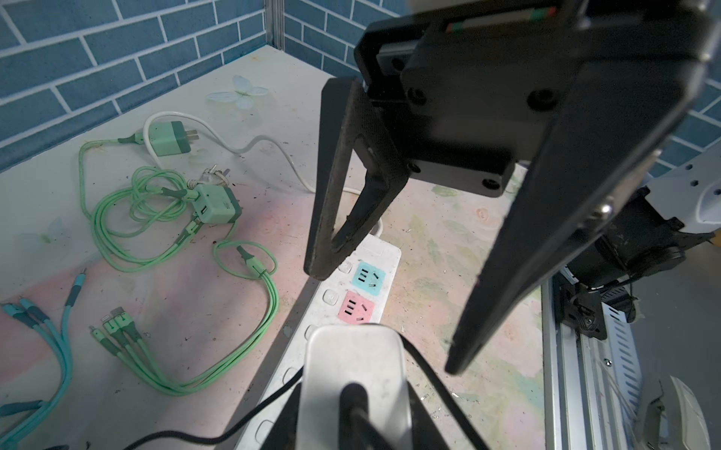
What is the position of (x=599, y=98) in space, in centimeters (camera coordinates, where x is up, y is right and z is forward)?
(3.1, 5.5, 5.6)

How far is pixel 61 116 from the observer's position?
0.366m

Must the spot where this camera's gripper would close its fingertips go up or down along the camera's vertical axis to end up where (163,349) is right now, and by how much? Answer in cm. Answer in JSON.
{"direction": "down", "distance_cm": 4.4}

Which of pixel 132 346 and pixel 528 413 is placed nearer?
pixel 132 346

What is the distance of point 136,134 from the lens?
366mm

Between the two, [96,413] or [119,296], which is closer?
[96,413]

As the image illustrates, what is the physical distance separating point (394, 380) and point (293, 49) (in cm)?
82.0

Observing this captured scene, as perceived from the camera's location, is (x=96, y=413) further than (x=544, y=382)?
No

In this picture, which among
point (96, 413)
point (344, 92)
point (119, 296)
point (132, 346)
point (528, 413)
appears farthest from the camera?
point (528, 413)

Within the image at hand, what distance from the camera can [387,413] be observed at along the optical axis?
0.071m

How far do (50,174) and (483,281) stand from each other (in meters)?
0.503

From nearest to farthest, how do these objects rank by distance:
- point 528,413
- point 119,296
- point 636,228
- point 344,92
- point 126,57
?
point 344,92 → point 119,296 → point 528,413 → point 636,228 → point 126,57

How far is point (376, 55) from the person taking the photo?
0.375ft

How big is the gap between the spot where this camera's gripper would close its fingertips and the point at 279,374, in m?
0.163

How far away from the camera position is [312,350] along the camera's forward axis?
0.264 ft

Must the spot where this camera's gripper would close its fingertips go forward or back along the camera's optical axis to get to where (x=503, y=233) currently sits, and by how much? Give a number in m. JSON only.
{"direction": "back", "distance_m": 0.027}

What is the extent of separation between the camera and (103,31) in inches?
14.47

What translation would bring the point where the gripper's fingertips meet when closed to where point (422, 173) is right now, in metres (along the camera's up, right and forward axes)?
(0.089, 0.041, 0.047)

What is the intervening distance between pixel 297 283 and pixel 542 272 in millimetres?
267

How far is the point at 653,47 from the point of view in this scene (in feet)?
0.174

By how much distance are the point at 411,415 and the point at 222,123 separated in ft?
1.657

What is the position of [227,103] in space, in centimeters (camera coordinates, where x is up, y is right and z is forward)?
(25.0, -23.1, 47.3)

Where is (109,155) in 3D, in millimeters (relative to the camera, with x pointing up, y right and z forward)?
(121, -342, 358)

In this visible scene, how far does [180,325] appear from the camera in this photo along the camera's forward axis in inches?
10.40

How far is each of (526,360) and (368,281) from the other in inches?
8.99

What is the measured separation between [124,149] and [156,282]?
0.224 m

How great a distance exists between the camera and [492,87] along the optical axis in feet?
0.255
